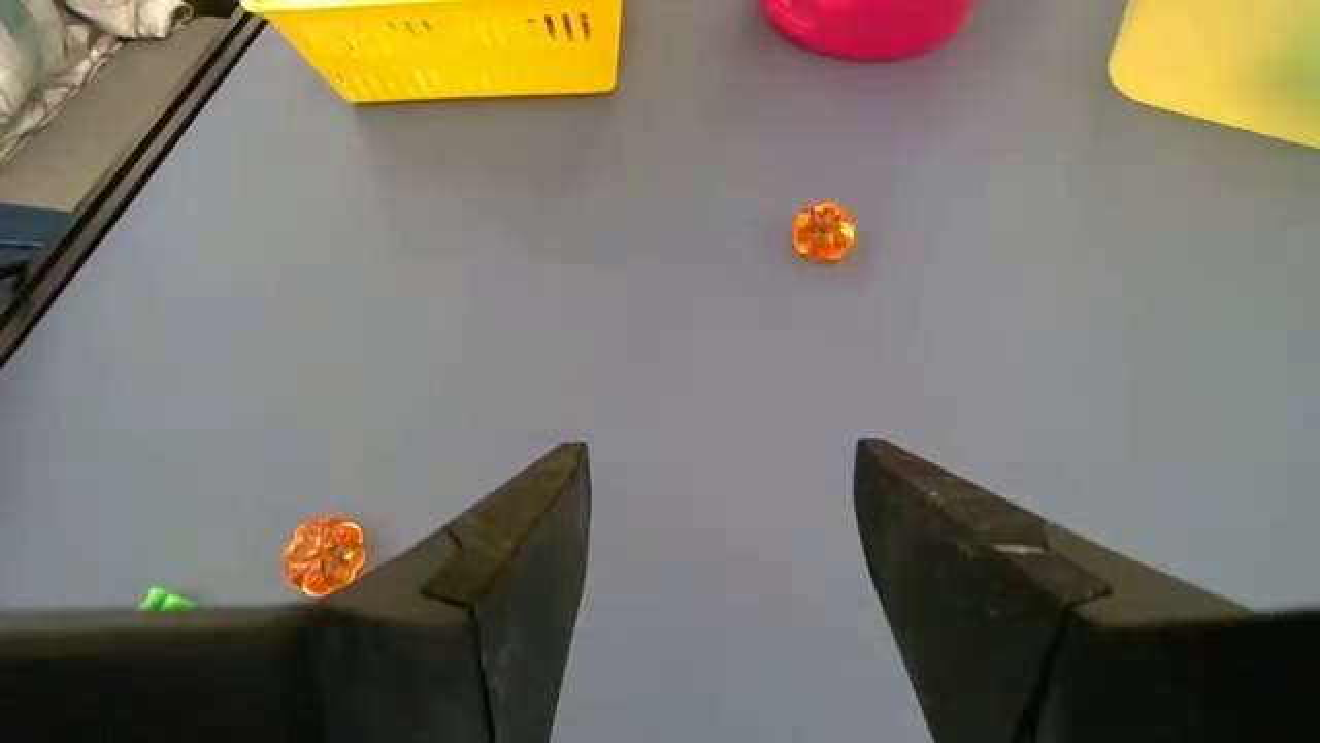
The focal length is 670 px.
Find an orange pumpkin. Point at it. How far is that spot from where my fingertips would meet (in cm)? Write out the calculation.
Where the fingertips would meet: pixel (723, 487), depth: about 10.9 cm
Orange pumpkin: pixel (823, 234), depth: about 24.9 cm
Forward = object depth - fingertip depth = 24.9 - 10.9 = 14.0 cm
Right of the fingertips: about 5.1 cm
Down from the fingertips: about -7.0 cm
Distance = sqrt(forward^2 + right^2 + down^2) = sqrt(14.0^2 + 5.1^2 + (-7.0)^2) = 16.5 cm
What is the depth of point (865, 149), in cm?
27.7
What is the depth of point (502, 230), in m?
0.27
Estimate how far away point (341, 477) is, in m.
0.22
